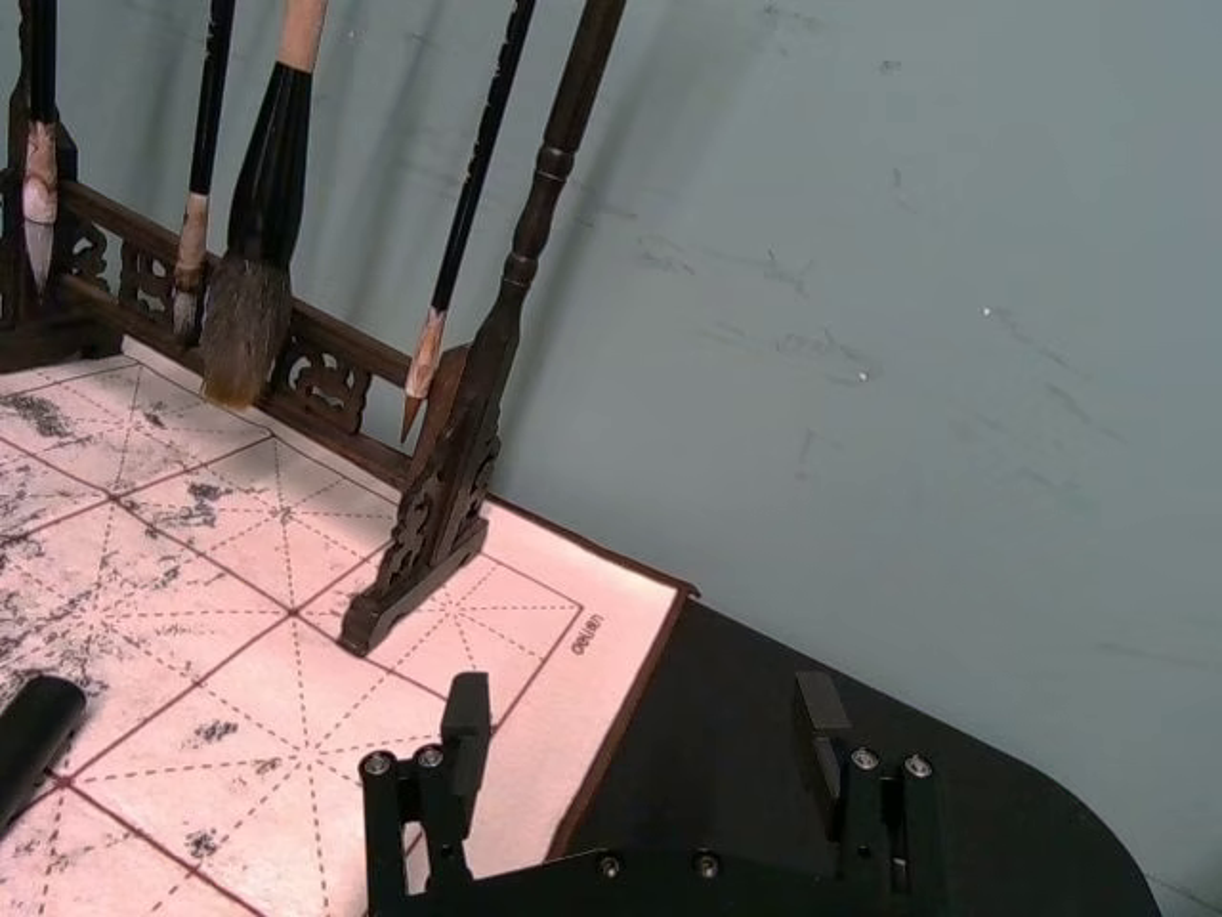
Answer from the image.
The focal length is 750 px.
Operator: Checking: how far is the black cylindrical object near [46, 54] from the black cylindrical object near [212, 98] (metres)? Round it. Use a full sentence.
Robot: distance from the black cylindrical object near [46, 54] to the black cylindrical object near [212, 98] is roughly 0.09 m
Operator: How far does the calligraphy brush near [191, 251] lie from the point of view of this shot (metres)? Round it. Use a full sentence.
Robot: The distance between the lens and the calligraphy brush near [191, 251] is 0.32 m.
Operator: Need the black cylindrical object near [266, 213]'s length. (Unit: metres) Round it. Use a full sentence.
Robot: A ruler laid along the black cylindrical object near [266, 213] would read about 0.07 m.
